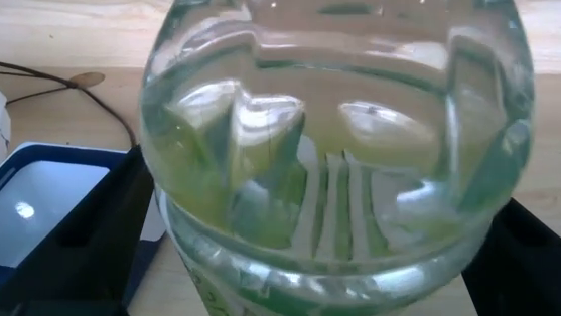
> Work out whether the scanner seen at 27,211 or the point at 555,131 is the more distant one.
point at 555,131
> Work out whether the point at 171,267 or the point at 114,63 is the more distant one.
point at 114,63
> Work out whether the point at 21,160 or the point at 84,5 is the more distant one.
point at 84,5
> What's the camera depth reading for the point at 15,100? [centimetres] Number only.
37.9
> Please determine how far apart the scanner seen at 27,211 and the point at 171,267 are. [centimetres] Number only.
9.0
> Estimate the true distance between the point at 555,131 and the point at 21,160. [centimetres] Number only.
45.6
